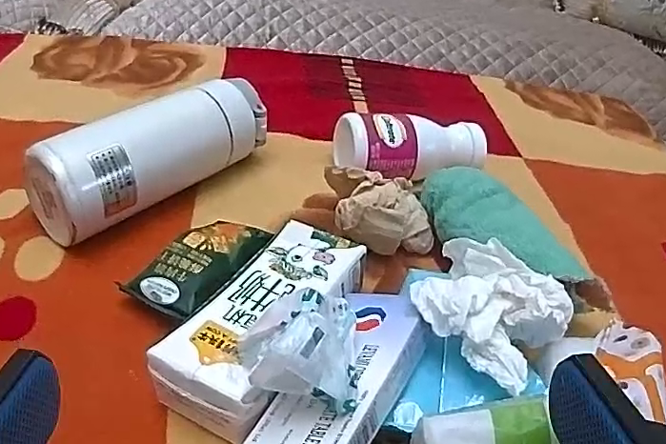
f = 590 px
Operator: Is the white flask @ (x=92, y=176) sitting left or right of the green snack packet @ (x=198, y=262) in the photo?
Robot: left
Operator: Picture-wise, is the green snack packet up or down from the white flask?
Robot: down
Operator: Is the white flask too wide for the robot's fingers, which open to 4 inches? Answer yes or no.
Robot: no
